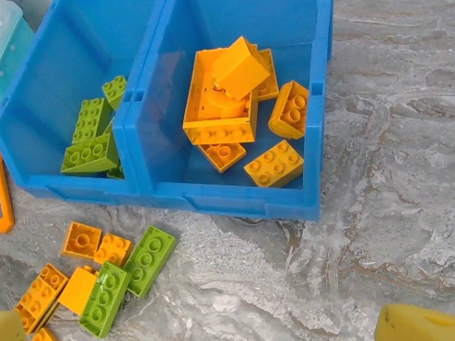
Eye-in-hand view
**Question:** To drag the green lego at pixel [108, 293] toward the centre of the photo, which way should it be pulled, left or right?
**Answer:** right

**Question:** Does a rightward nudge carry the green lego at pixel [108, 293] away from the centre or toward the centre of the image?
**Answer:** toward the centre

